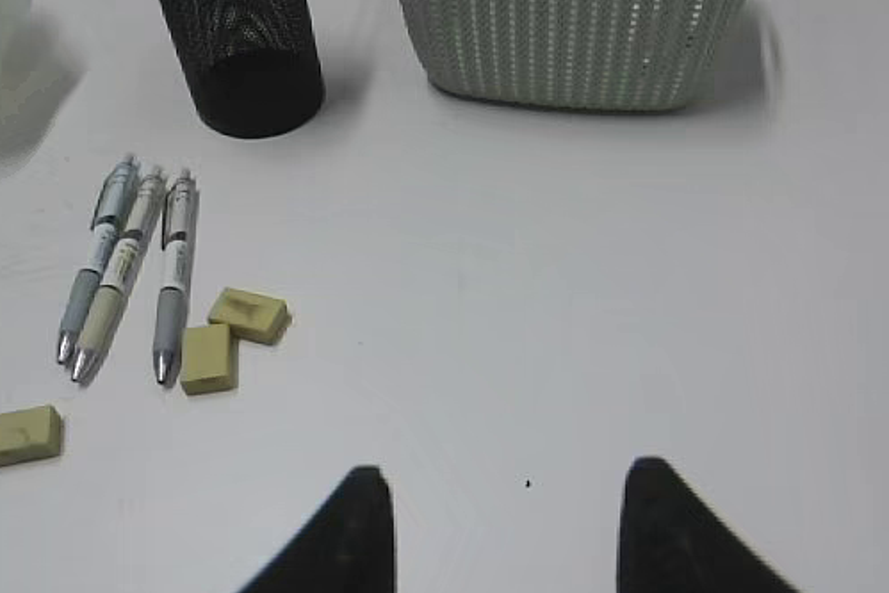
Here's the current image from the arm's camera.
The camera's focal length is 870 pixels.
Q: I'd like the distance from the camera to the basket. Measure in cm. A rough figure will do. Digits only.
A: 45
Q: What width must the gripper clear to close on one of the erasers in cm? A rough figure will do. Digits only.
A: 2
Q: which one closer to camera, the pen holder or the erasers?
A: erasers
